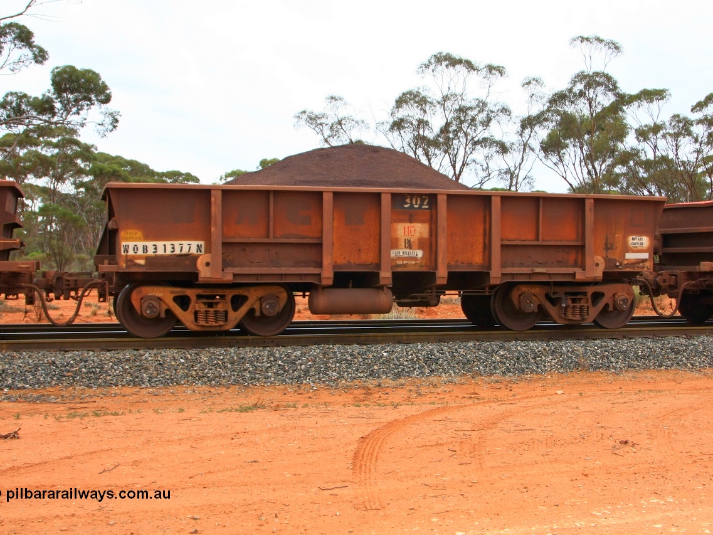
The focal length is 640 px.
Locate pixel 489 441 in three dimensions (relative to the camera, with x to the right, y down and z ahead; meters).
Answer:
(1.07, 1.40, 5.13)

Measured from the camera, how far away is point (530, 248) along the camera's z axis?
988 centimetres

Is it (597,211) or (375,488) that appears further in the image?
(597,211)

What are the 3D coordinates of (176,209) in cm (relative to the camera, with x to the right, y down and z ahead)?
(-250, -80, 883)

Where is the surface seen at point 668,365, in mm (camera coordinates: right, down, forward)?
(4267, 1337, 8677)

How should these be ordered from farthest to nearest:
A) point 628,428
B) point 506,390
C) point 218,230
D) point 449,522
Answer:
1. point 218,230
2. point 506,390
3. point 628,428
4. point 449,522

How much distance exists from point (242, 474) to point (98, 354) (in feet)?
14.1

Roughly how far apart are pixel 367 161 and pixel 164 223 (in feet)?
52.2

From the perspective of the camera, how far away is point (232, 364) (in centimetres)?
782

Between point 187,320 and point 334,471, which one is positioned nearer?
point 334,471

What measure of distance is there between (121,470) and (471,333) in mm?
6285

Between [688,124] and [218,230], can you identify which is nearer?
[218,230]

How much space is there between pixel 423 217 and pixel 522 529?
6.26 m

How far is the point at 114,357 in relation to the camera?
25.4 feet

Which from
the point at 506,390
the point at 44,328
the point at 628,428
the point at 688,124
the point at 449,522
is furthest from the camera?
the point at 688,124

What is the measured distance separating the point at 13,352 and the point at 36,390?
1508 millimetres

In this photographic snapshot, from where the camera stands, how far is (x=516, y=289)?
32.7ft

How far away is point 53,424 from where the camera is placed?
5604 millimetres

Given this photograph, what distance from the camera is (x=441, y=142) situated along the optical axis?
39362 millimetres

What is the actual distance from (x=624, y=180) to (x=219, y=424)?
3691cm

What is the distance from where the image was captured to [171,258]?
28.9 ft

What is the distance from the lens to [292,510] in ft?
12.5

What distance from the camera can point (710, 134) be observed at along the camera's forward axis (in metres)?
35.0
